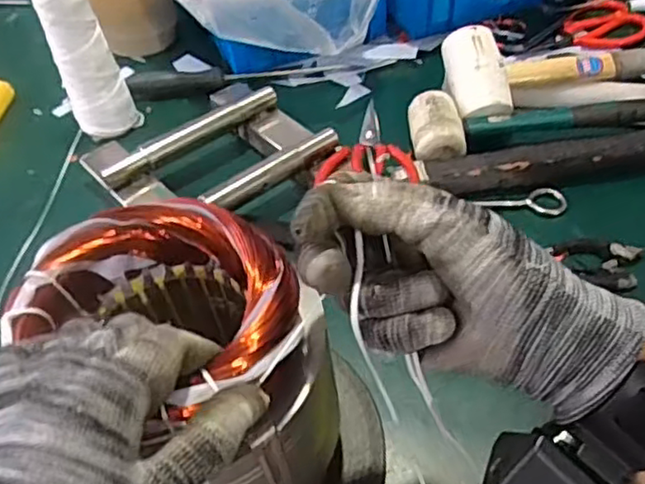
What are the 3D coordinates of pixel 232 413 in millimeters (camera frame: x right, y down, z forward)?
(-35, 68, 256)

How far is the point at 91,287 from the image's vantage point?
350 mm

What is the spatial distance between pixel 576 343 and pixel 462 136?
341 mm

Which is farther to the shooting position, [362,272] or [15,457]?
[362,272]

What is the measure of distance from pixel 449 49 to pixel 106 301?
0.41 m

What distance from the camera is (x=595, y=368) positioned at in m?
0.26

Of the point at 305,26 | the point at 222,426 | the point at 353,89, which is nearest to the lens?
the point at 222,426

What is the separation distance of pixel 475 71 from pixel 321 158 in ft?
0.54

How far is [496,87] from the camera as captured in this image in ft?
1.95

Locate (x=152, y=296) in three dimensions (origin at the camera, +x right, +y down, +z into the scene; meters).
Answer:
(-0.092, 0.031, 0.364)

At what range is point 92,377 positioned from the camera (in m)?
0.24

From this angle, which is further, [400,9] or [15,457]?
[400,9]

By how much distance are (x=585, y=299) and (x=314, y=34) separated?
17.20 inches

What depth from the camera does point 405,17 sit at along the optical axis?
72.9 cm

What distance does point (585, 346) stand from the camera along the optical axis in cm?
25.6

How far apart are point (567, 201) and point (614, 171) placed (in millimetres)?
47

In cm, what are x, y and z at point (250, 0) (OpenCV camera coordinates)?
(-6.3, -21.7, 61.1)

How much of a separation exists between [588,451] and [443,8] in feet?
1.87

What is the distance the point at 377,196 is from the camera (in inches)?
10.54

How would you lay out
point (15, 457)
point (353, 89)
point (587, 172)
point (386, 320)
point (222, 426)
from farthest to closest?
point (353, 89) > point (587, 172) > point (386, 320) > point (222, 426) > point (15, 457)

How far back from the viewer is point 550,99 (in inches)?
24.66

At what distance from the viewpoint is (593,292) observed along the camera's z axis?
0.26 metres
